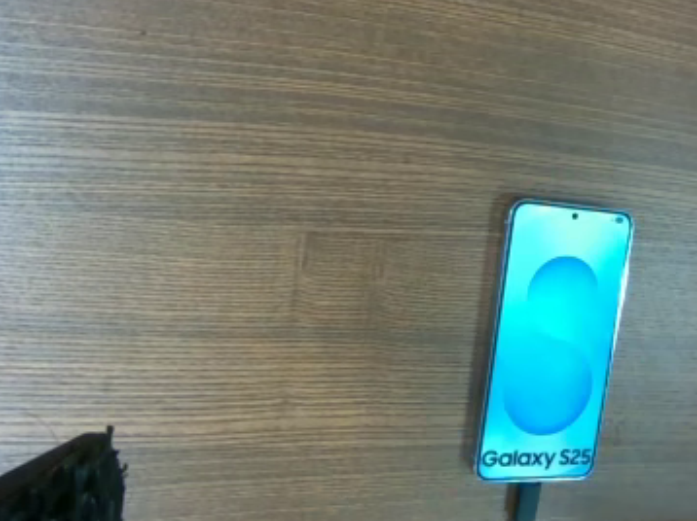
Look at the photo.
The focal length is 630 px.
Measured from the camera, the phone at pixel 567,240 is 318 mm away.
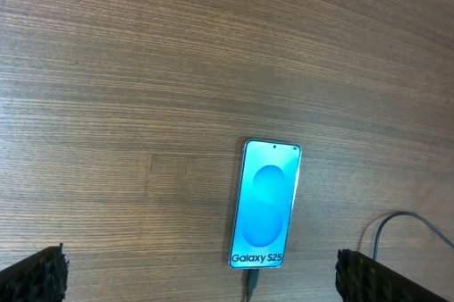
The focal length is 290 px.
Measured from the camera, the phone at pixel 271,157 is 318 mm away.
